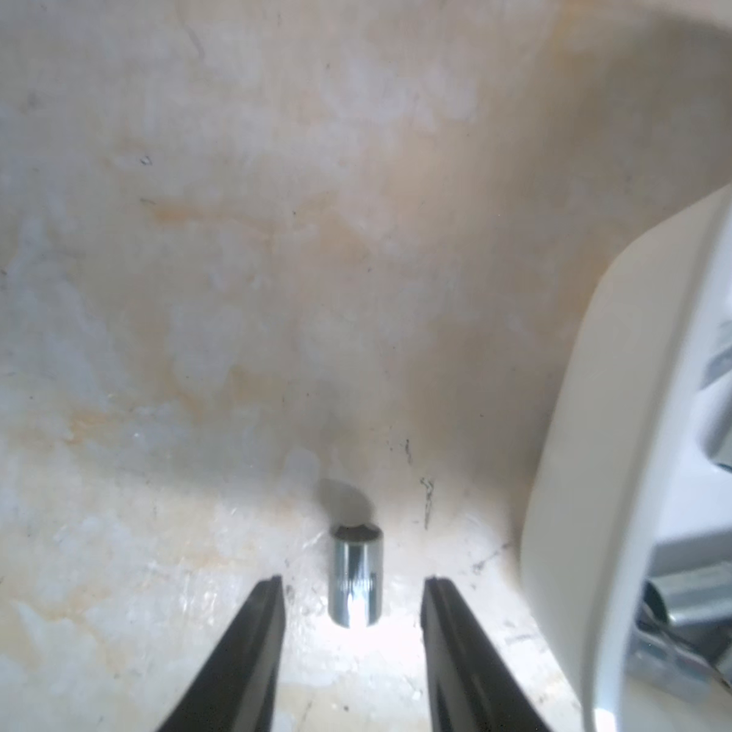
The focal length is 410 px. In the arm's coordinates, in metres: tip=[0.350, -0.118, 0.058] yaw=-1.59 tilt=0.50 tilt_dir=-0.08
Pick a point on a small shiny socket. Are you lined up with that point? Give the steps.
Small shiny socket: pixel (356, 583)
Spot straight below the gripper: (359, 545)
Gap right in the picture ~ -0.001 m
Gap up in the picture ~ -0.011 m
Picture right, in the arm's axes = (cos(yaw), sin(yaw)) = (cos(-1.59), sin(-1.59)) = (-0.019, -1.000)
Picture up, in the arm's axes = (-sin(yaw), cos(yaw)) = (1.000, -0.019)
Move = gap right * picture right + gap up * picture up = -0.001 * (-0.019, -1.000) + (-0.011) * (1.000, -0.019) = (-0.011, 0.001) m
New position = tip + move = (0.350, -0.118) + (-0.011, 0.001) = (0.339, -0.117) m
Length of the move = sqrt((-0.011)**2 + 0.001**2) = 0.011 m
Lined up (within 0.02 m)? 0.011 < 0.02, so yes
